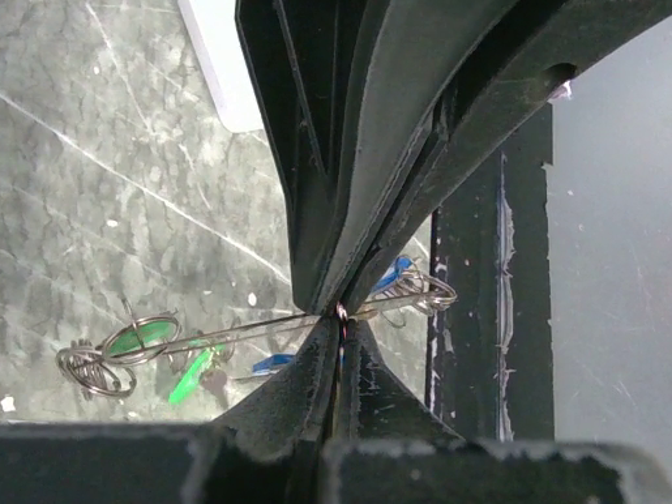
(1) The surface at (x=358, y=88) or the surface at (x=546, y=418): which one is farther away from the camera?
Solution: As for the surface at (x=358, y=88) and the surface at (x=546, y=418), the farther away is the surface at (x=546, y=418).
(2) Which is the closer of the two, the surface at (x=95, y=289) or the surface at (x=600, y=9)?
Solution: Between the surface at (x=95, y=289) and the surface at (x=600, y=9), the one that comes first in depth is the surface at (x=600, y=9).
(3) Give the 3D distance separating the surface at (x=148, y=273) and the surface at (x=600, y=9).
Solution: The real-world distance between the surface at (x=148, y=273) and the surface at (x=600, y=9) is approximately 31 centimeters.
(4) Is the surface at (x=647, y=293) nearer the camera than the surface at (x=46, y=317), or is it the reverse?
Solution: In the comparison between the surface at (x=647, y=293) and the surface at (x=46, y=317), the closer to the camera is the surface at (x=46, y=317).
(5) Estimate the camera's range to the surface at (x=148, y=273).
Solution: The z-distance from the camera to the surface at (x=148, y=273) is 34 centimeters.
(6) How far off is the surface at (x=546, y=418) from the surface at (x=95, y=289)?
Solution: From the surface at (x=95, y=289) to the surface at (x=546, y=418) it is 34 centimeters.
